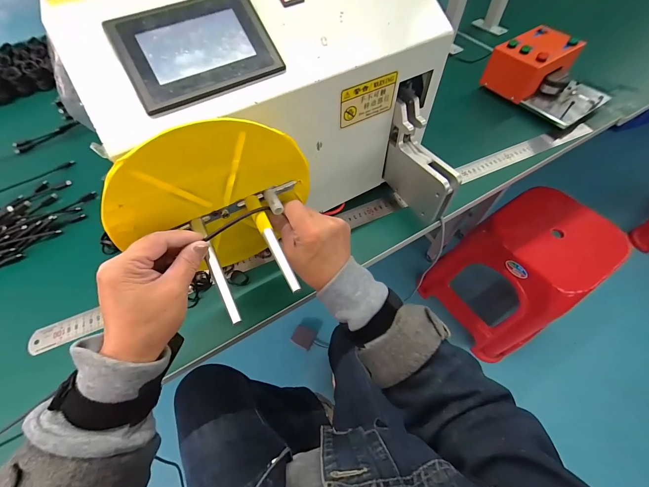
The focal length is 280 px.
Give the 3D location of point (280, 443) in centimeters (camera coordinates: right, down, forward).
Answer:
(-7.9, 35.7, 49.6)

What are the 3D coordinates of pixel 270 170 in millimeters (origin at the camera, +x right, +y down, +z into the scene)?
(-55, -74, 280)

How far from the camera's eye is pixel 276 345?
1.087 meters

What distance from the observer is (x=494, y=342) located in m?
0.960

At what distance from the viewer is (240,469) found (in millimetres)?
427

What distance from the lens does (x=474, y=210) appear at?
3.863 ft

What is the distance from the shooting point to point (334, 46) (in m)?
0.295

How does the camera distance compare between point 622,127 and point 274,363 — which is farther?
point 622,127

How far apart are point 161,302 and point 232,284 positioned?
0.210 metres

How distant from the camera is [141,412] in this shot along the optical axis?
0.229 m

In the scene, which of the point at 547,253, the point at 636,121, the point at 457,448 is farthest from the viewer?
the point at 636,121

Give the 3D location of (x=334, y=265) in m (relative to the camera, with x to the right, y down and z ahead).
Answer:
(0.010, 0.023, 0.287)

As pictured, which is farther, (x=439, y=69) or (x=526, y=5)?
(x=526, y=5)

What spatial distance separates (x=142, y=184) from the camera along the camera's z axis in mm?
224

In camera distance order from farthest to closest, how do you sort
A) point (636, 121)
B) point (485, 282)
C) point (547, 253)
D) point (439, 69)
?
point (636, 121) → point (485, 282) → point (547, 253) → point (439, 69)

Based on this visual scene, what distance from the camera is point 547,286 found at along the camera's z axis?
2.276 ft

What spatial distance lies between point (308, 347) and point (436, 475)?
3.068ft

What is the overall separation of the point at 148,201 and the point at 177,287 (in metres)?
0.079

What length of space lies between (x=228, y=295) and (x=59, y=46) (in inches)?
10.58

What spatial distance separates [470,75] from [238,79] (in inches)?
28.32

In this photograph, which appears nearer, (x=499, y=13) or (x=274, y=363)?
(x=499, y=13)

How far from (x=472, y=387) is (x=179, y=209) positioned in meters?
0.324

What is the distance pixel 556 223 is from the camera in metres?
0.745
